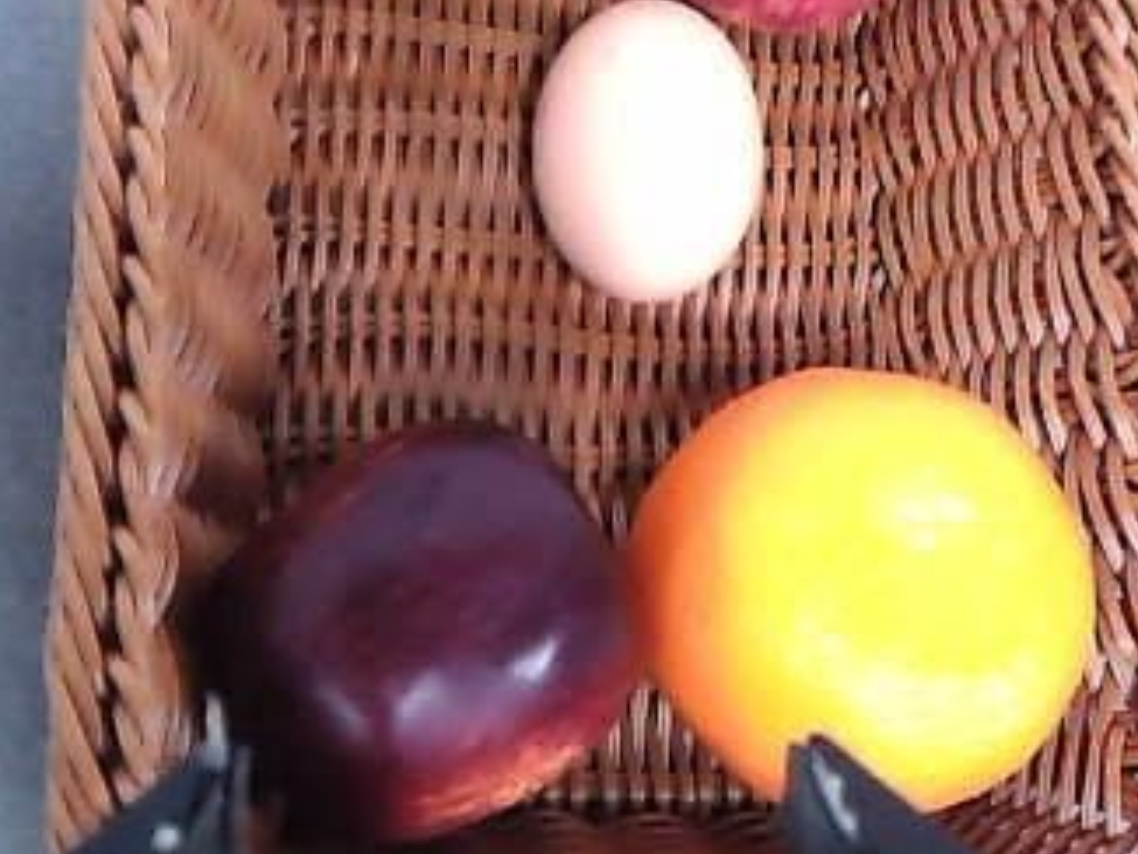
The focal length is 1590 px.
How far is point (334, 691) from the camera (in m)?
0.229
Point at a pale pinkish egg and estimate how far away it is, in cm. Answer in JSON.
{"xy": [646, 120], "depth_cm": 29.0}
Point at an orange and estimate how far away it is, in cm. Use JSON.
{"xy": [863, 568], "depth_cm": 24.9}
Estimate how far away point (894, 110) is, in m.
0.343
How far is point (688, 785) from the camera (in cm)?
29.7
